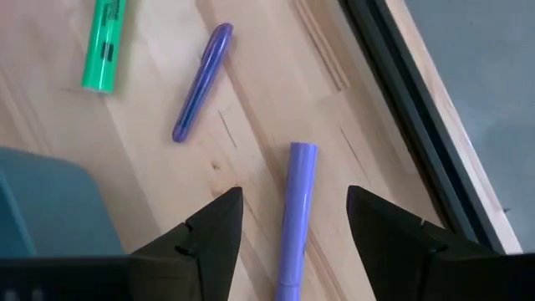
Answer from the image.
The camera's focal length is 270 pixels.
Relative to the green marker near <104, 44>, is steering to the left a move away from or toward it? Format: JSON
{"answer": "toward"}
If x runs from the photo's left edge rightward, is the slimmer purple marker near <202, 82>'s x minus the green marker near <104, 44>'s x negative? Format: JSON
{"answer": "no"}
